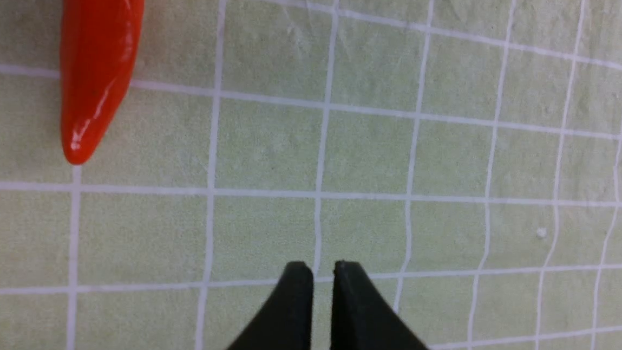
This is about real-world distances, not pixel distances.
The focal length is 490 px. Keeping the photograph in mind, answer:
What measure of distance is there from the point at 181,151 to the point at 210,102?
0.87 inches

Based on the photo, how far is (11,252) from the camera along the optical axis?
0.560ft

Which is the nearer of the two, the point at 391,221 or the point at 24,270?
the point at 24,270

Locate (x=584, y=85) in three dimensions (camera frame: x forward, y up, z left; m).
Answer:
(0.268, 0.049, -0.150)

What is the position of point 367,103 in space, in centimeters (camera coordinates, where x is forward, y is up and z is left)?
(21.8, 3.2, -2.5)

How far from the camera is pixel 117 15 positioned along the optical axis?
154mm

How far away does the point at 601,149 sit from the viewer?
0.920ft

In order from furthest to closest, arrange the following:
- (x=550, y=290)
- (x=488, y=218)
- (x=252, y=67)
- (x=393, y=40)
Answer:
(x=550, y=290)
(x=488, y=218)
(x=393, y=40)
(x=252, y=67)

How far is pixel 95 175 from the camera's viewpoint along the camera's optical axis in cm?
17.8

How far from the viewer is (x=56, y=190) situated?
0.17 metres

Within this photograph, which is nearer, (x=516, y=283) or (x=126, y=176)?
(x=126, y=176)

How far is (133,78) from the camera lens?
0.18 meters

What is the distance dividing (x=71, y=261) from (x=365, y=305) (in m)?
0.13

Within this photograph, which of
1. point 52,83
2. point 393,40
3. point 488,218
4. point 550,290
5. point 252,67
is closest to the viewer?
point 52,83

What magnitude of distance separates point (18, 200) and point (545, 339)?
0.903 feet

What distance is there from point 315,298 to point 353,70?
0.10 meters

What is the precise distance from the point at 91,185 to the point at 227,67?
0.217 feet

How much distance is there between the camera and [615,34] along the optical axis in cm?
27.2

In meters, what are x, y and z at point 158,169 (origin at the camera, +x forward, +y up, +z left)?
(0.186, 0.002, 0.058)

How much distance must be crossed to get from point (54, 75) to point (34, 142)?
24 millimetres

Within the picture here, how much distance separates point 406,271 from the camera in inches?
9.36

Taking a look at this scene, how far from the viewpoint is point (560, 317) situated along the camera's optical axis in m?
0.28
